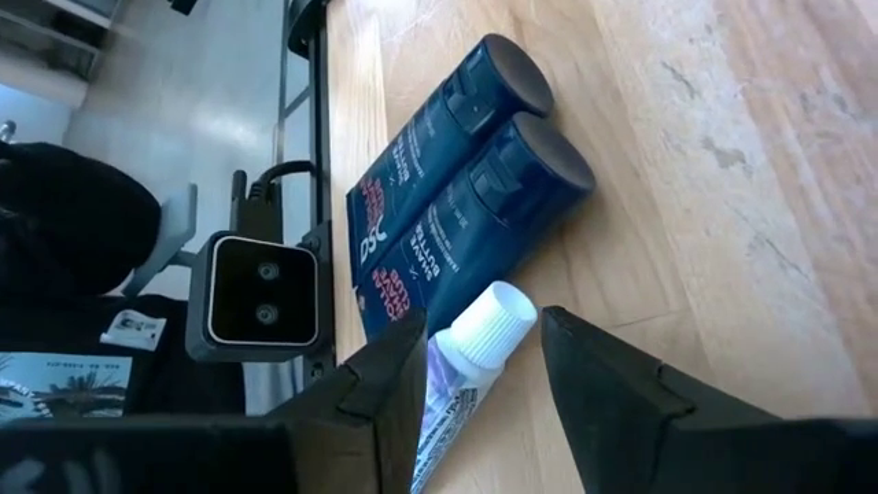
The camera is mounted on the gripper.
range to the white cap near (497, 319) from gripper tips	5 mm
side shift to align with the small white tube near (460, 371)	5 mm left
gripper-frame up/down to the small white tube near (460, 371)	14 mm down
